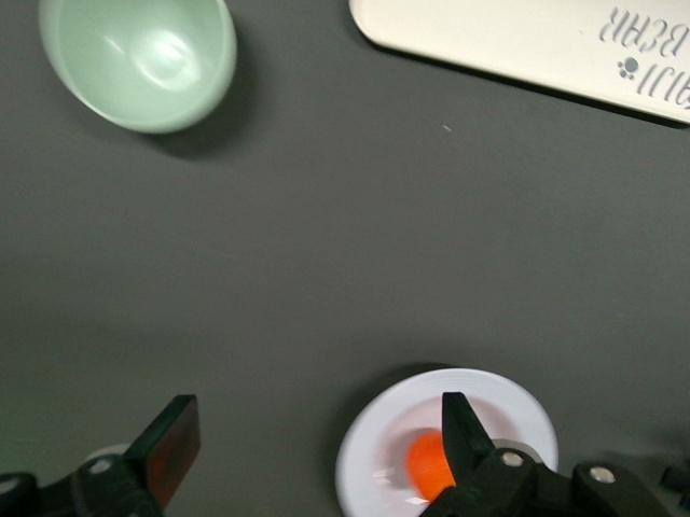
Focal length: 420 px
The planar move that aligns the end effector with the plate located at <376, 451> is 3.8 cm right and 14.8 cm down.
